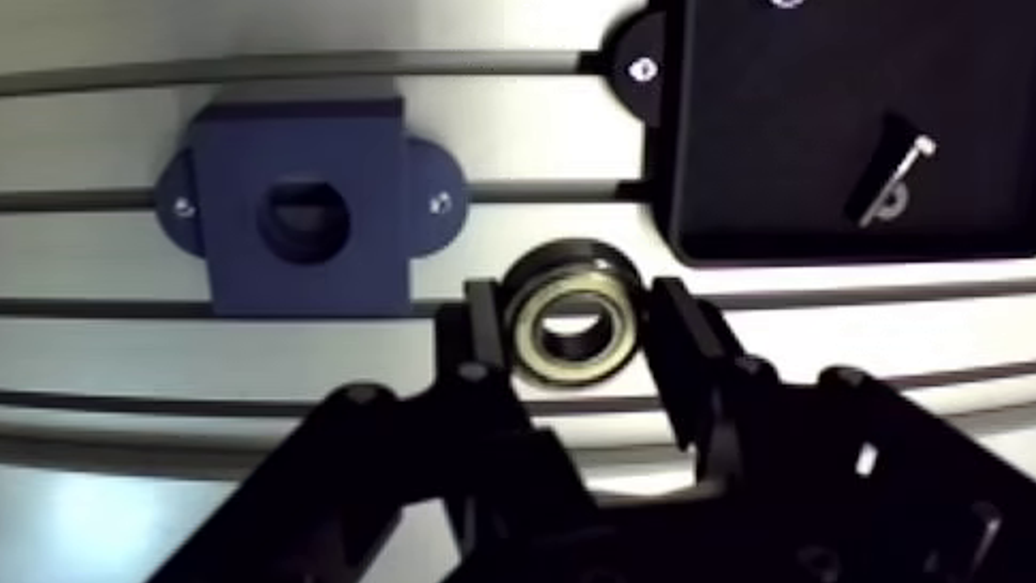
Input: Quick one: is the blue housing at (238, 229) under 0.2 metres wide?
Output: yes
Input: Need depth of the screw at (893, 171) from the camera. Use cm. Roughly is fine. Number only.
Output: 29
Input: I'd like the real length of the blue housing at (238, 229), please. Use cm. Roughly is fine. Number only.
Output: 12
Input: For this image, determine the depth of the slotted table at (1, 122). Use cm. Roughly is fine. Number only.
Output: 30
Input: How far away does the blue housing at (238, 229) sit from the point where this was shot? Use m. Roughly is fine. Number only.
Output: 0.29
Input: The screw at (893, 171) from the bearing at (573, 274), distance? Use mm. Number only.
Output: 196
